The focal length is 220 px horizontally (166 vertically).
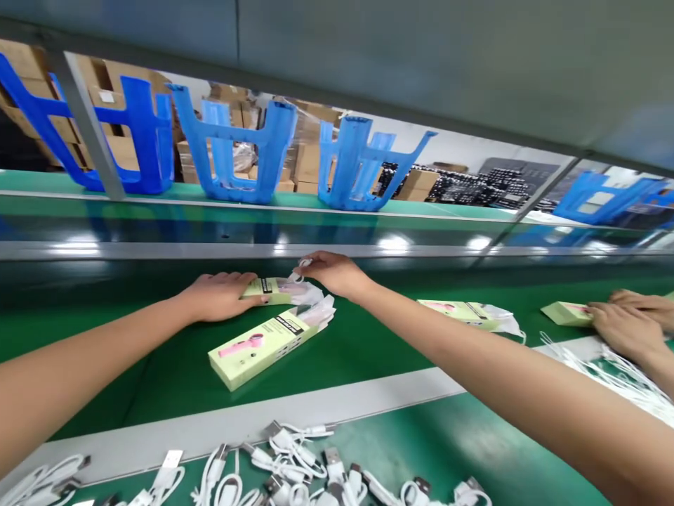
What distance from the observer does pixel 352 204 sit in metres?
1.072

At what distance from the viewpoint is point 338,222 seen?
110.7cm

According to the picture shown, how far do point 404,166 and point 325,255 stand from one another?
2.752 feet

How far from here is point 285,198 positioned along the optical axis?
3.469 feet

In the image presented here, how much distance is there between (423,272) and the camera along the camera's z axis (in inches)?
68.11

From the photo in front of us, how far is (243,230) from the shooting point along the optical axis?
41.28 inches

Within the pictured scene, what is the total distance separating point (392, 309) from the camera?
266 millimetres

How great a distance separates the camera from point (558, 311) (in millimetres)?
543

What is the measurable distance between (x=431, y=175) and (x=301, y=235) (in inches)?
185.93

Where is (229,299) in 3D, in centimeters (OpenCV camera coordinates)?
(-15.6, 9.1, 30.3)

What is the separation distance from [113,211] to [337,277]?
970mm

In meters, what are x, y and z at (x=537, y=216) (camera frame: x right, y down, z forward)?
(1.410, -0.338, 1.759)

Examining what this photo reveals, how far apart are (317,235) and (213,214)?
53.1cm

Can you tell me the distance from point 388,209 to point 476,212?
60.1cm

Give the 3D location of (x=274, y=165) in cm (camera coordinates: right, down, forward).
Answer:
(-23.3, -43.4, 79.9)

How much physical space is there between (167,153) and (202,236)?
47.3 centimetres

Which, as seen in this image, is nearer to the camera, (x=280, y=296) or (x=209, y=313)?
(x=209, y=313)

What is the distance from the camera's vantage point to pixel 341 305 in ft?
1.334

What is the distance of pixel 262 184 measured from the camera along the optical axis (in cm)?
83.8
